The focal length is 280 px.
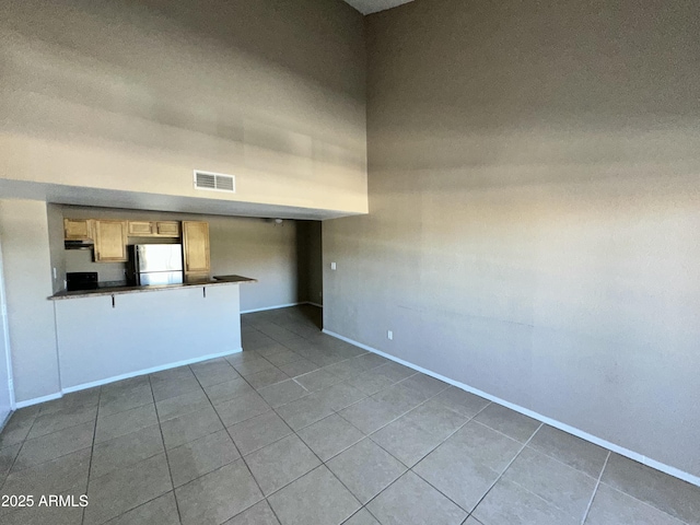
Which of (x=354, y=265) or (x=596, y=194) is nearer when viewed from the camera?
(x=596, y=194)

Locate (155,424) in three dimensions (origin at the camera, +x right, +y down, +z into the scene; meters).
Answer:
(-1.73, 1.44, 2.49)

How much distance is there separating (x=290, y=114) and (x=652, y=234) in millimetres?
3476

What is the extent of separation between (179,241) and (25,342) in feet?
9.11

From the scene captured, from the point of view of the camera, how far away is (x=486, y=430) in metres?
2.46

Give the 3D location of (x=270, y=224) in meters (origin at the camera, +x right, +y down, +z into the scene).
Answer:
(-1.96, -0.93, 6.92)

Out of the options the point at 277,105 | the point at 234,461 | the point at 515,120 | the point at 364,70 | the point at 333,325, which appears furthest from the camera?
the point at 333,325

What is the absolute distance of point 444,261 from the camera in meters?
3.21

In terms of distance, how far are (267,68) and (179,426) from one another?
12.0ft

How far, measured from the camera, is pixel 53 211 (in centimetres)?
322

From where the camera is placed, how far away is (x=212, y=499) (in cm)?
176

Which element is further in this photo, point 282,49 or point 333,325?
point 333,325

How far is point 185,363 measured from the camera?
3740 millimetres

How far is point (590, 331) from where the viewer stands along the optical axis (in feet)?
7.54

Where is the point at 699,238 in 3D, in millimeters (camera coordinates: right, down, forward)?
(2316, -156, 1858)

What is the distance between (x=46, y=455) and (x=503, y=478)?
3368mm

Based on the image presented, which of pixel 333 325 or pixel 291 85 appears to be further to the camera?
pixel 333 325

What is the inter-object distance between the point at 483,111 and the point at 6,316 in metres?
5.01

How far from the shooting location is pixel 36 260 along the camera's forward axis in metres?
2.79

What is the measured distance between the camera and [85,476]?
1935 millimetres

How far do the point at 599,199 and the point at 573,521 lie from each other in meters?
2.18

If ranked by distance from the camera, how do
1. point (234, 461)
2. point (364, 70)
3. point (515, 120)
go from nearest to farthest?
point (234, 461) → point (515, 120) → point (364, 70)

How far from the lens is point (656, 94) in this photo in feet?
6.37
